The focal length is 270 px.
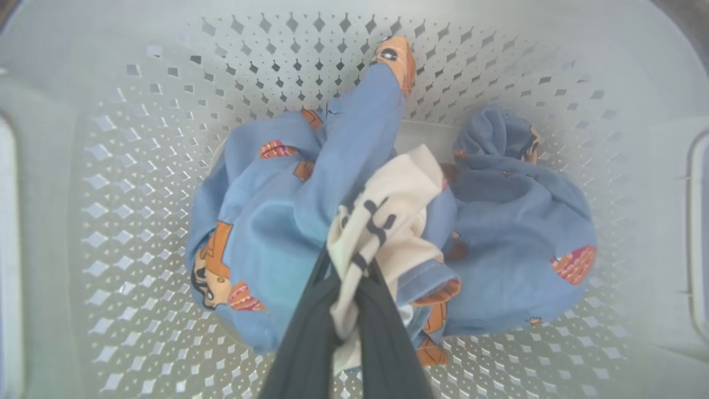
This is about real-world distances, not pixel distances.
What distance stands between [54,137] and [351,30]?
0.123 metres

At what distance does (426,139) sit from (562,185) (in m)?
0.104

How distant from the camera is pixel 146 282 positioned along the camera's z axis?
131 millimetres

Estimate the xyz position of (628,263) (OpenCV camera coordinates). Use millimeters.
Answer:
(153, 39, 146)

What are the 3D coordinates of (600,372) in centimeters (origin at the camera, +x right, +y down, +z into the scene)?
(13.6, 9.8, 14.3)

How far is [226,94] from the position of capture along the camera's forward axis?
0.501 feet

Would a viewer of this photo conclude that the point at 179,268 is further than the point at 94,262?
Yes

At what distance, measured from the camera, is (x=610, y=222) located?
6.11 inches

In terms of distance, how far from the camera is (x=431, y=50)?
0.464 feet

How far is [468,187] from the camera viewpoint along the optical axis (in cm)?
15.9

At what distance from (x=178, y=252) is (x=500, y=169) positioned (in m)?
0.187

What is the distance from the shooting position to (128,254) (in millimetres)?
123

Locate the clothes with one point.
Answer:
(266,221)

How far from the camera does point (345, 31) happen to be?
0.127 m

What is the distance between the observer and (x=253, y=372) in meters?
0.176

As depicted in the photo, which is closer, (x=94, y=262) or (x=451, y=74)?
(x=94, y=262)

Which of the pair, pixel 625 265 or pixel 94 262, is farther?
pixel 625 265

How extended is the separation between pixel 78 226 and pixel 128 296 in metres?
0.040
